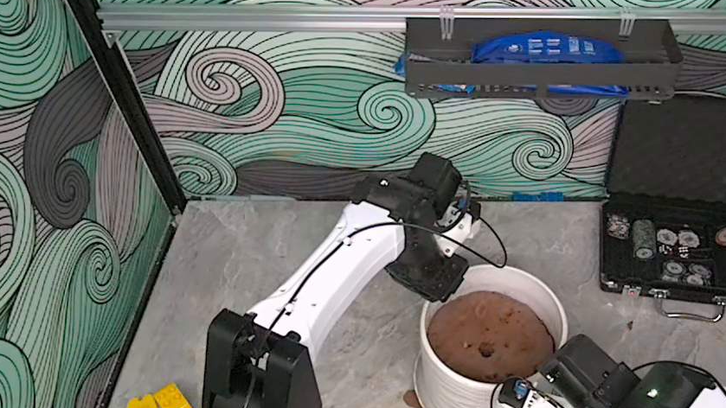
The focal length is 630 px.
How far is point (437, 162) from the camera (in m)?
0.749
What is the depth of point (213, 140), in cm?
116.6
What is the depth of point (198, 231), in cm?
118.9
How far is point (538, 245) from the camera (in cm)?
116.6
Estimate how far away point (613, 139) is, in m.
1.146
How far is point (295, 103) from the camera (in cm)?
111.4
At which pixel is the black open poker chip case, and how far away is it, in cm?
(691, 175), 115.2 cm
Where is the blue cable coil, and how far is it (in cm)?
(538, 49), 93.9 cm
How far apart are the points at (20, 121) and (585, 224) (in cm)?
91.1
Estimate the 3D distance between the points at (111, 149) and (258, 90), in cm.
25.8
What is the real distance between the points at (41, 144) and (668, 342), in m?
0.985
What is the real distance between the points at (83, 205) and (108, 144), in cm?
12.2
